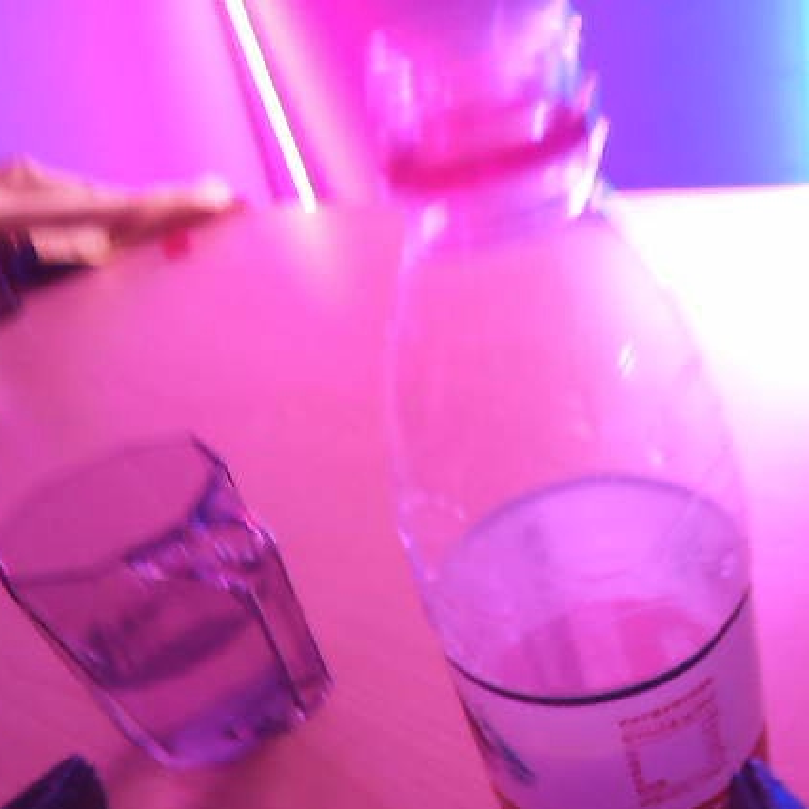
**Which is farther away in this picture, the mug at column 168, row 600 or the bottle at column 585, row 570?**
mug

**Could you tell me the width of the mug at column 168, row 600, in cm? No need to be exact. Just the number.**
8

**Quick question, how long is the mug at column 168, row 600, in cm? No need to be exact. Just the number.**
12

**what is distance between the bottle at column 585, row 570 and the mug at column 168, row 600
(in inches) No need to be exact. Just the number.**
7

